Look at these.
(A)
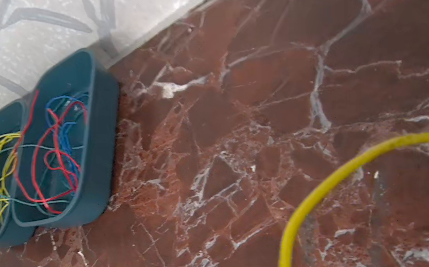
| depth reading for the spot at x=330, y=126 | 0.351 metres. |
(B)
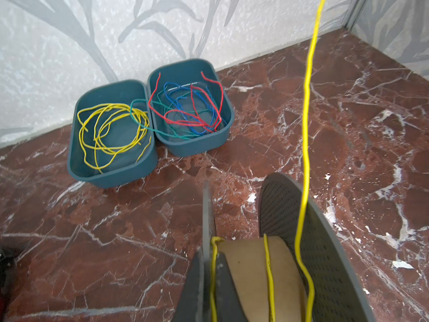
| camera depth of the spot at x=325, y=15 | 0.611 metres. |
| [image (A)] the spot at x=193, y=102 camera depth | 0.443 metres. |
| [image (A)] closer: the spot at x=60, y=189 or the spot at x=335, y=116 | The spot at x=335, y=116. |
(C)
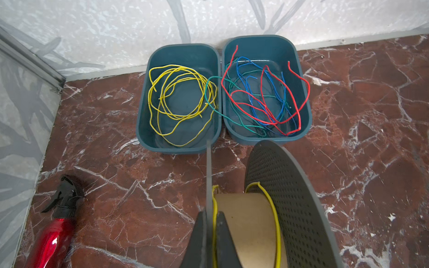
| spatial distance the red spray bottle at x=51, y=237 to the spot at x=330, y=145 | 0.554 metres. |
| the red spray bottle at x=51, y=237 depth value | 0.263 metres. |
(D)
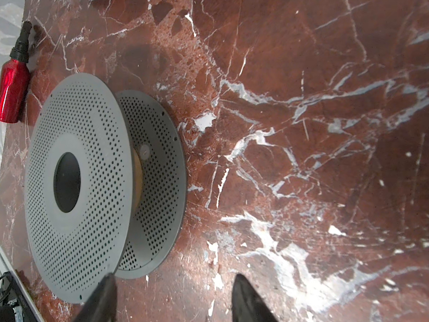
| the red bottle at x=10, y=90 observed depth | 0.400 metres. |
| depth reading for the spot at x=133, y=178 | 0.165 metres. |
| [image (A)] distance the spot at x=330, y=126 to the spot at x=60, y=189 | 0.381 metres. |
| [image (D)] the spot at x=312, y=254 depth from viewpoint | 0.172 metres. |
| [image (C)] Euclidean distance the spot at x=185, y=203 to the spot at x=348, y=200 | 0.316 metres. |
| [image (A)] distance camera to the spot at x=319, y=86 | 0.371 metres. |
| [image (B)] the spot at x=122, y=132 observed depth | 0.442 metres. |
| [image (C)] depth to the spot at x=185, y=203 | 0.309 metres. |
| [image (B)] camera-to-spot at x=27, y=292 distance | 0.293 metres. |
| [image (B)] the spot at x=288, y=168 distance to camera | 0.377 metres. |
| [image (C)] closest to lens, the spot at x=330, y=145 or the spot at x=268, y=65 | The spot at x=330, y=145. |
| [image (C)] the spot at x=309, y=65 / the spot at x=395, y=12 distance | 0.265 metres. |
